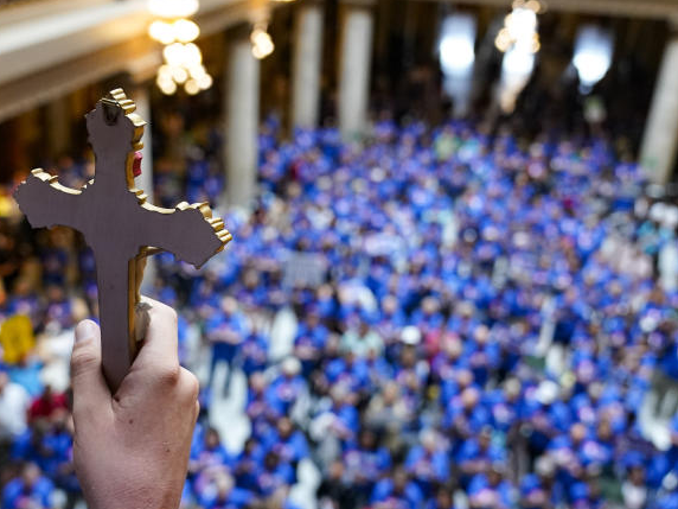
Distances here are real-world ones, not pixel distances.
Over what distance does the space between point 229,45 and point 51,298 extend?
6331 millimetres

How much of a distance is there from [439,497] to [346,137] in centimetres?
1279

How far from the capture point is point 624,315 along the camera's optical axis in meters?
11.5

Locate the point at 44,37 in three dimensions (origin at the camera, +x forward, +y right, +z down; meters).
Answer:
(8.48, -3.09, -2.28)

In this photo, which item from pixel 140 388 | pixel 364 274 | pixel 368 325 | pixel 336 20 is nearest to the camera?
pixel 140 388

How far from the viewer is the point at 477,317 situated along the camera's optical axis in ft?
37.8

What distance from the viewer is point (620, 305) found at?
1196 cm

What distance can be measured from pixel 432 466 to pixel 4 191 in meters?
8.44

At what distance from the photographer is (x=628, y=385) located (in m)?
10.2

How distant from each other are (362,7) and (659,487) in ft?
41.5

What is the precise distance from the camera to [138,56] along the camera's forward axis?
35.9ft

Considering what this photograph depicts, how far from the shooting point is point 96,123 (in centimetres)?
173

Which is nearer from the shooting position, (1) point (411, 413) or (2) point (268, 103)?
(1) point (411, 413)

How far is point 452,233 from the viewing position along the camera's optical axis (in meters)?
14.7

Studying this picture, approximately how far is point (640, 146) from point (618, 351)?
34.9 feet

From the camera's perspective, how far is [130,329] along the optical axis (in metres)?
1.75

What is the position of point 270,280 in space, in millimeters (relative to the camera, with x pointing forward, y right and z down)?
(12293, -1013, 385)

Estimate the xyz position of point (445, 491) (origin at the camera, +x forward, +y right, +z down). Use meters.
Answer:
(8.09, 0.99, 2.25)

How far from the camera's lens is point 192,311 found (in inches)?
474

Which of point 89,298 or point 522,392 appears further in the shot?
point 89,298

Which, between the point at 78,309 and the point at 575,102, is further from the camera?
the point at 575,102

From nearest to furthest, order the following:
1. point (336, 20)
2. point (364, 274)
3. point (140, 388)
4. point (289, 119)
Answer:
point (140, 388), point (364, 274), point (289, 119), point (336, 20)

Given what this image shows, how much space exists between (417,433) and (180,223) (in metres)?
7.80
